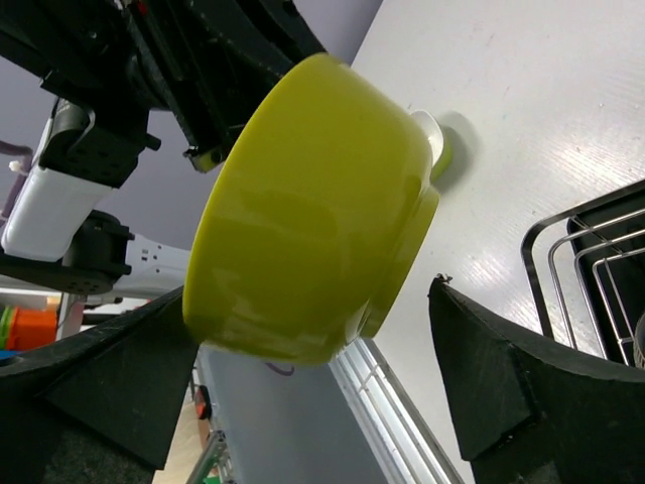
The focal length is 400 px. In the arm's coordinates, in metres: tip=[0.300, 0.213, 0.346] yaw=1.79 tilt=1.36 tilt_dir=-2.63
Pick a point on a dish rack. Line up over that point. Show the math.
Dish rack: at (603, 259)
Where the gripper would land: (615, 334)
Error right in the image ~ 0.002 m
Error up in the image ~ 0.061 m
Image right, in the arm's axes = (cos(yaw), sin(yaw)) = (cos(1.79), sin(1.79)) = (-0.217, 0.976)
Image up, in the arm's axes = (-sin(yaw), cos(yaw)) = (-0.976, -0.217)
Move = error right * image right + error up * image up = 0.002 * (-0.217, 0.976) + 0.061 * (-0.976, -0.217) = (-0.060, -0.011) m
New position = tip + move = (0.300, 0.213) + (-0.060, -0.011) = (0.240, 0.202) m
Length of the move = sqrt((-0.060)**2 + (-0.011)**2) = 0.061 m
Lined up already (within 0.02 m)? 0.061 >= 0.02, so no
